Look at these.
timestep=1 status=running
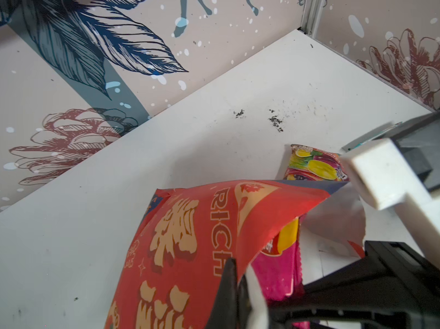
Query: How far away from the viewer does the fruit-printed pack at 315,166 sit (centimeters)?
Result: 33.3 centimeters
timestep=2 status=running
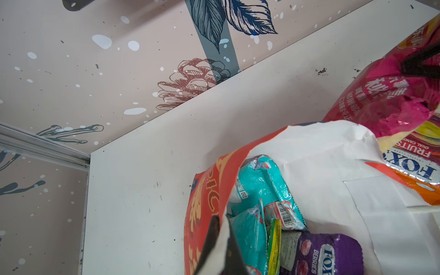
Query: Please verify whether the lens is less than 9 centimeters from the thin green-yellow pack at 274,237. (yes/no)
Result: no
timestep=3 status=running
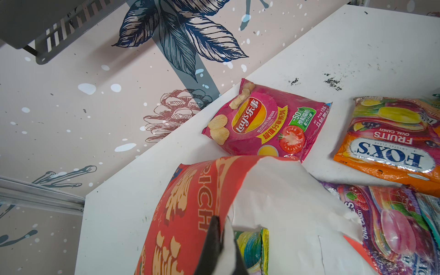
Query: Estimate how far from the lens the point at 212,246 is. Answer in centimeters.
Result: 6.9 centimeters
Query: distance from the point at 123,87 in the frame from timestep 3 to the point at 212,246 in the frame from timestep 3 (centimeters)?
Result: 46.7 centimeters
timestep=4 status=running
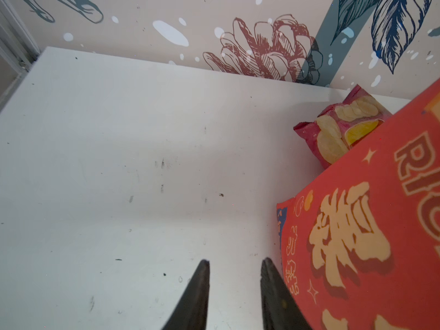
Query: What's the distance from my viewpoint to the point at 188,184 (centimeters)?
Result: 27.7 centimeters
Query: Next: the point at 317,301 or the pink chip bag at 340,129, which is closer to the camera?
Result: the point at 317,301
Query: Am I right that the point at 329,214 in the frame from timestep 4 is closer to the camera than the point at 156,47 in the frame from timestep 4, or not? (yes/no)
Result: yes
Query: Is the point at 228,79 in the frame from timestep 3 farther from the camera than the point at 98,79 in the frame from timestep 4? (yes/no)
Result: yes
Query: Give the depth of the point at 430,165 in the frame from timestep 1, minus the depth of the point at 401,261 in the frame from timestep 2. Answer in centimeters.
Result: -7.7 centimeters
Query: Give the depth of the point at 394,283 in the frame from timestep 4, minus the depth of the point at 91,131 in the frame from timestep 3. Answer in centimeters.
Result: -37.0 centimeters
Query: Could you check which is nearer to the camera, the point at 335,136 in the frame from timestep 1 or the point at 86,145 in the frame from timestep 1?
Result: the point at 335,136 in the frame from timestep 1
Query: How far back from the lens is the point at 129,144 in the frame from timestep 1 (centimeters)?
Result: 47.3 centimeters
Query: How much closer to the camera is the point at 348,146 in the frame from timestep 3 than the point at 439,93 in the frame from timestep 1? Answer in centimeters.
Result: 10.2 centimeters
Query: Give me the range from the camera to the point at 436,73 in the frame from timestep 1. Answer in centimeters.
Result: 37.9 centimeters
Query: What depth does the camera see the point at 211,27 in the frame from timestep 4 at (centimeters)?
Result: 34.4 centimeters
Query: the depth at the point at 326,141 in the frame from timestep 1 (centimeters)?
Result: 38.9 centimeters
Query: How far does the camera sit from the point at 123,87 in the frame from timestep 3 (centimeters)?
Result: 42.2 centimeters
